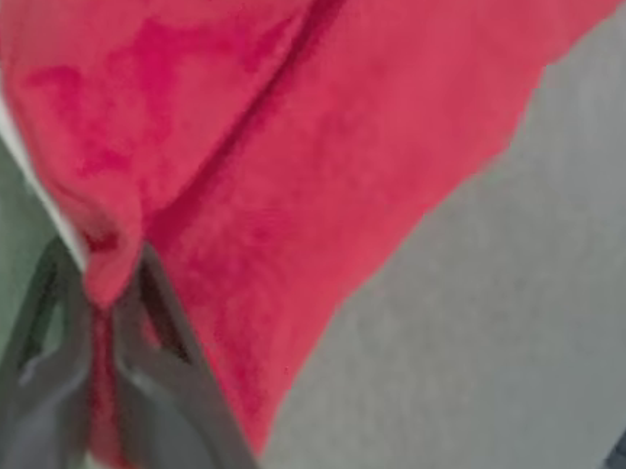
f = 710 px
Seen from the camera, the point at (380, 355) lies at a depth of 18 centimetres.
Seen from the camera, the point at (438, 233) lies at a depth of 19 centimetres.
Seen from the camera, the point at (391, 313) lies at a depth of 18 centimetres.
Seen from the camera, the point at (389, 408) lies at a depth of 18 centimetres.
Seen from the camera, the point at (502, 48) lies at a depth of 18 centimetres.
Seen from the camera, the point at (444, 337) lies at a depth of 19 centimetres.
